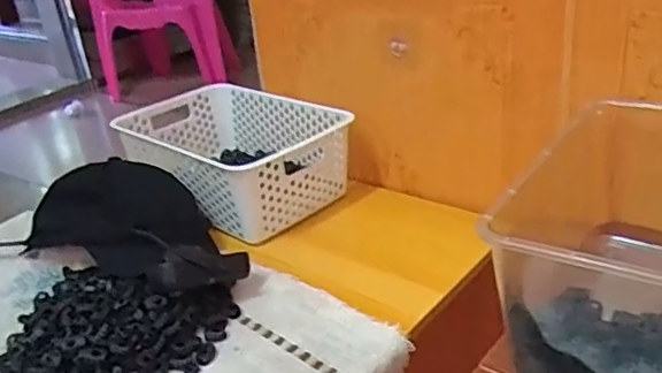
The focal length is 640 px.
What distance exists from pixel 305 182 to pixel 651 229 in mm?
393

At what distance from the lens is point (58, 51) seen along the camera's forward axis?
8.728 ft

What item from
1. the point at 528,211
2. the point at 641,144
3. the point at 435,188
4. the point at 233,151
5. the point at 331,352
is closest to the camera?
the point at 331,352

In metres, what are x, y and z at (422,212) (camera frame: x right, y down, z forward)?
(0.114, 0.032, 0.802)

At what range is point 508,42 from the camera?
692mm

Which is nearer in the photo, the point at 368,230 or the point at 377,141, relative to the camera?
the point at 368,230

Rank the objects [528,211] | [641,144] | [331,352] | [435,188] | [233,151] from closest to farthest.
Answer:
1. [331,352]
2. [641,144]
3. [528,211]
4. [435,188]
5. [233,151]

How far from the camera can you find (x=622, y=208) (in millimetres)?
691

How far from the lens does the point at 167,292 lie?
639 mm

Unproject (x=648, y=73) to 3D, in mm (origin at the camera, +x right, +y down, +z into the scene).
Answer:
(306, -109, 617)

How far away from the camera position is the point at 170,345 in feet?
1.96

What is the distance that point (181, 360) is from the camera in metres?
0.59

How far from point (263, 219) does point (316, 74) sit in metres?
0.23

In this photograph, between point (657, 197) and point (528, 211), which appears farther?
point (528, 211)

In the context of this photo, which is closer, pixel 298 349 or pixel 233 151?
pixel 298 349

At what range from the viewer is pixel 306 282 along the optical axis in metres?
0.70

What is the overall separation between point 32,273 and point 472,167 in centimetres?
53.0

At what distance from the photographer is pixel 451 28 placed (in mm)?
722

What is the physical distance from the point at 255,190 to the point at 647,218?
427mm

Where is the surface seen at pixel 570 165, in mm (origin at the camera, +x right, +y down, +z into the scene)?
(259, -23, 694)

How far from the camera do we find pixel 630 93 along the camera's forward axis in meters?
0.63

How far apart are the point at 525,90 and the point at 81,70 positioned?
243.7 centimetres

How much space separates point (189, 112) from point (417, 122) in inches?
13.76
